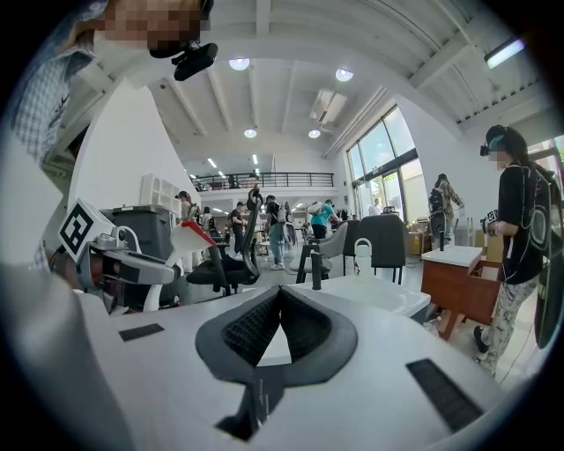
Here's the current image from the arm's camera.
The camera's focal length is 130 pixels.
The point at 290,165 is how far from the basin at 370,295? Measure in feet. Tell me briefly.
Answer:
That's roughly 19.9 feet.
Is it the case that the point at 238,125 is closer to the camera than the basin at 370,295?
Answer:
no
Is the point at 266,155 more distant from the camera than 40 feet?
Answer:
no
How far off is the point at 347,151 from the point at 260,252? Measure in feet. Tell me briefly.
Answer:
17.7 feet
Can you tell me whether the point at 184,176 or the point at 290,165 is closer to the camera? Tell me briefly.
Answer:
The closer one is the point at 184,176.
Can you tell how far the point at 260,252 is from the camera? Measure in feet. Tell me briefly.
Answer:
That's 11.7 feet.
